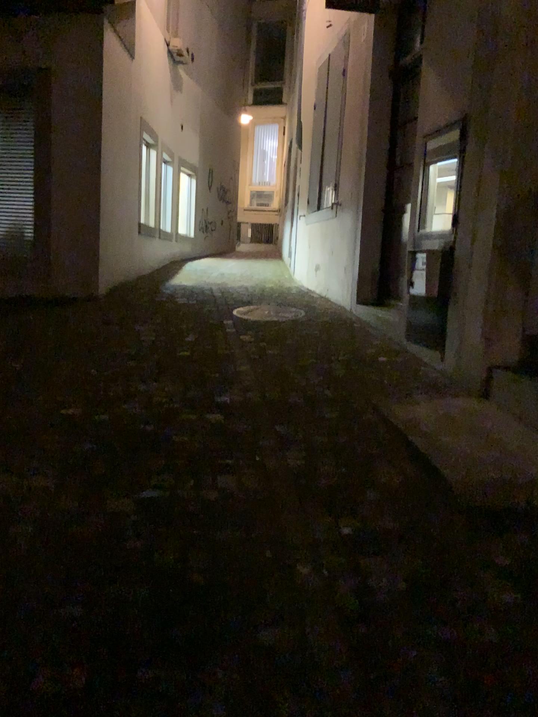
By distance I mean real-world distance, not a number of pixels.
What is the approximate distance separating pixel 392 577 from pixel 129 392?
192 cm

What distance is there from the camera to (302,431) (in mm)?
2891

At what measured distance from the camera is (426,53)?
4.28m

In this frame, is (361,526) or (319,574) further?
(361,526)

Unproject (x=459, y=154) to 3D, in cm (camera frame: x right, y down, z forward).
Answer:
(119, -122, 368)

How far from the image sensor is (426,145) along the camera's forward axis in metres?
4.20

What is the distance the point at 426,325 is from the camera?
4191 mm

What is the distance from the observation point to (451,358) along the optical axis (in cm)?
380

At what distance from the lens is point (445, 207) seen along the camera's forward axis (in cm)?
386

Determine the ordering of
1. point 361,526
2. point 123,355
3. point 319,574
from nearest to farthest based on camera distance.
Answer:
point 319,574 < point 361,526 < point 123,355

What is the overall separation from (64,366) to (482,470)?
2.59 meters

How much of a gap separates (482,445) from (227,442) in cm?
112

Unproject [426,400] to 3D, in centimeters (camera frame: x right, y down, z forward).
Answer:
(87, 28, 329)

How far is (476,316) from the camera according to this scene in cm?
347

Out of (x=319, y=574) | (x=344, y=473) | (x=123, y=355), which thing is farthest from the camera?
(x=123, y=355)

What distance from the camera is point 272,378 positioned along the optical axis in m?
3.71

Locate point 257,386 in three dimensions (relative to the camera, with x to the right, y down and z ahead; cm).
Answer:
(-6, 21, 353)

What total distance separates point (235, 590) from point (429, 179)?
10.6ft

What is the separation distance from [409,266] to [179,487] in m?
2.76

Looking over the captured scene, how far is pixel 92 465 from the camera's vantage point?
7.89 ft

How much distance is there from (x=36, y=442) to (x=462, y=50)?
336cm

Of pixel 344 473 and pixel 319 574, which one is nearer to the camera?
pixel 319 574
